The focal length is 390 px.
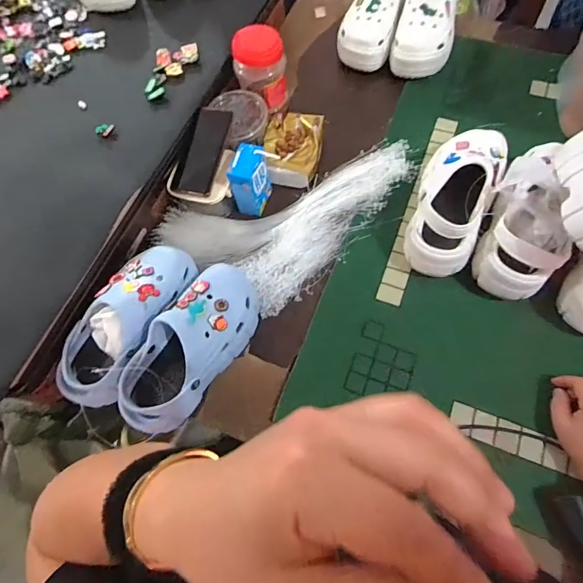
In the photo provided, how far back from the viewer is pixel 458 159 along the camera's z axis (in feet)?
1.93

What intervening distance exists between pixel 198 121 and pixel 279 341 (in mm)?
407

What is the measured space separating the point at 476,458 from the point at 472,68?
2.780ft

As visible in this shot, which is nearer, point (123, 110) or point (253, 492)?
point (253, 492)

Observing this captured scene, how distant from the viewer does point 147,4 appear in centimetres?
78.5

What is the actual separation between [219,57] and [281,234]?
35.2 centimetres

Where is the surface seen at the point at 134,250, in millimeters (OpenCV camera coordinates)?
(-265, -70, 653)

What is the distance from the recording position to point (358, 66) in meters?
0.81

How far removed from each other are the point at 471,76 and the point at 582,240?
0.48m

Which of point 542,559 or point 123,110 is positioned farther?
point 123,110

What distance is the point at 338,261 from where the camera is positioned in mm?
644

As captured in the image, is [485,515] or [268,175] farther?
[268,175]

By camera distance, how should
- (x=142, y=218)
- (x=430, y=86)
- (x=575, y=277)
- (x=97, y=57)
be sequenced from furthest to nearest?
(x=430, y=86)
(x=97, y=57)
(x=142, y=218)
(x=575, y=277)

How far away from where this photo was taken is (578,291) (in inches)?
21.51

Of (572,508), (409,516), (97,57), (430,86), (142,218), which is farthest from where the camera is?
(430,86)

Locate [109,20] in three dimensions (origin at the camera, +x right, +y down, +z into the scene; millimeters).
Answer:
(-356, -531, 758)

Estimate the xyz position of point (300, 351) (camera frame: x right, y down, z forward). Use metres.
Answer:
(0.013, 0.093, 0.597)

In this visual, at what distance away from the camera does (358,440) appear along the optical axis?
0.14 meters

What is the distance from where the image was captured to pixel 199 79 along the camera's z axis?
2.251ft

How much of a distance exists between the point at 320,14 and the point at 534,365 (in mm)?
856

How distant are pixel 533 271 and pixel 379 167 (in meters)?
0.30

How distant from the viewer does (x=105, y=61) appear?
2.326ft

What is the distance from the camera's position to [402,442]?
14.1 cm
